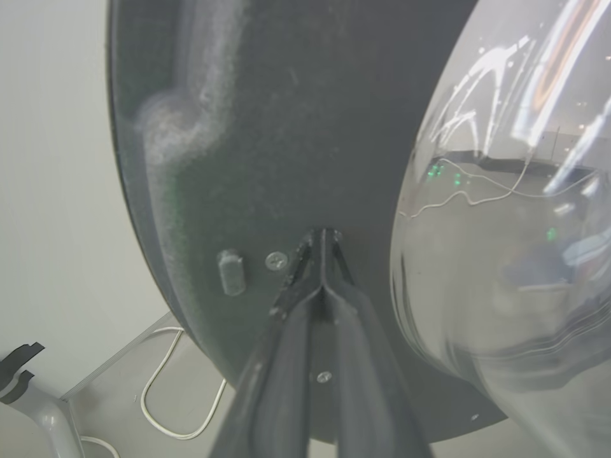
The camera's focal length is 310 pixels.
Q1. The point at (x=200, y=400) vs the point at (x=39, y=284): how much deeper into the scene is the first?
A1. Roughly 14.1cm.

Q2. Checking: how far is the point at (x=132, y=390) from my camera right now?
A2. The depth is 73.8cm.

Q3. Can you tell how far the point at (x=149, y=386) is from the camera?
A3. Maybe 74.5cm.

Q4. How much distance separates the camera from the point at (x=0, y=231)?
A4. It's roughly 49.1cm from the lens.

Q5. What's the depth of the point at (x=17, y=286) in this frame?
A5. 53.0cm, roughly.

